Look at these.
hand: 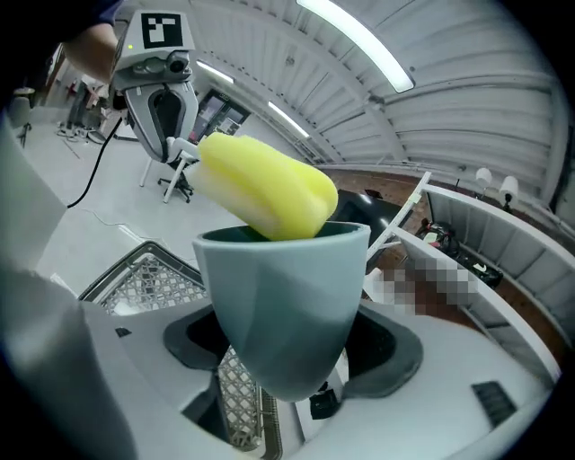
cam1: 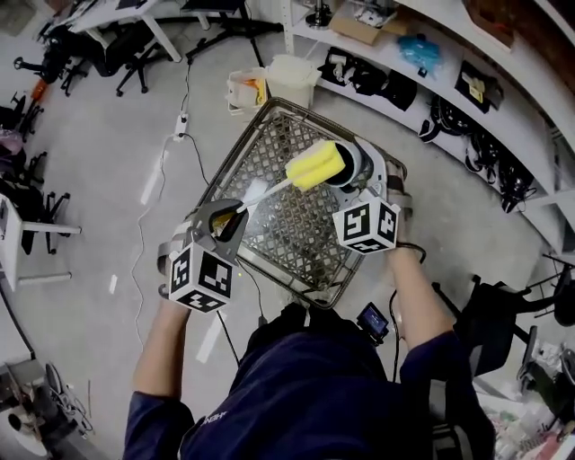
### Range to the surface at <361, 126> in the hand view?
The camera is 1.84 m from the surface at <361, 126> in the hand view.

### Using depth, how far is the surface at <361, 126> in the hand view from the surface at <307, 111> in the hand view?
Somewhere around 1.30 m.

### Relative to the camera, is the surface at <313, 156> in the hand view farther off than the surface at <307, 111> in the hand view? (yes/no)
Yes

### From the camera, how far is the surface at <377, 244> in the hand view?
I'd estimate 0.85 m.

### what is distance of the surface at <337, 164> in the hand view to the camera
Approximately 3.32 m.

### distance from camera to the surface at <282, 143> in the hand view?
Close to 4.28 m.

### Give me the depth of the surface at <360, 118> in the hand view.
Approximately 1.70 m.

